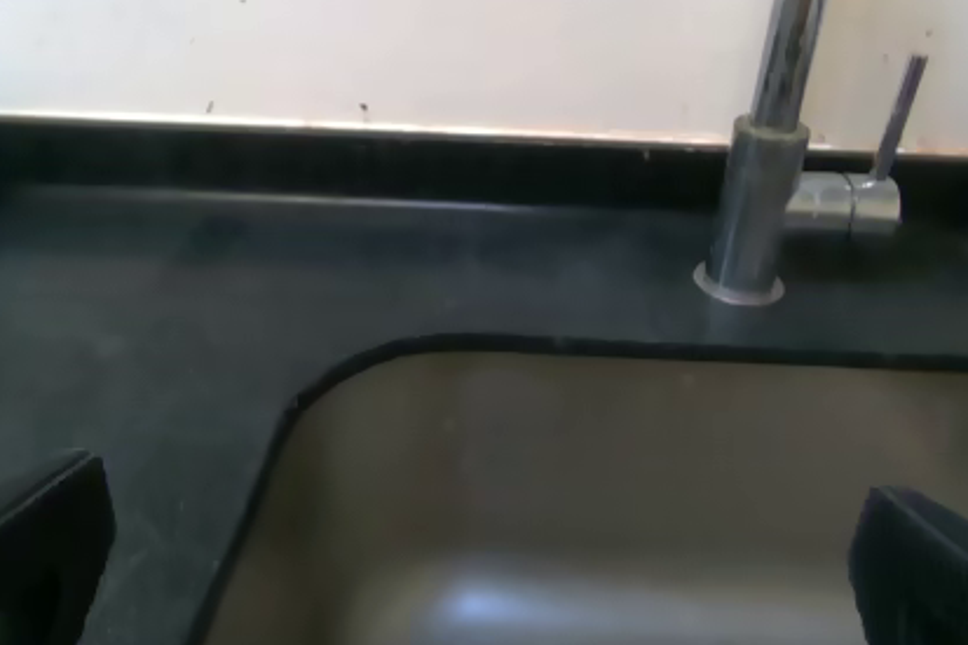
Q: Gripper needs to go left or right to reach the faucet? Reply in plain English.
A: Right, judging by the image.
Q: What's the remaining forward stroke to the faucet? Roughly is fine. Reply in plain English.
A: Looks like 28 centimetres.
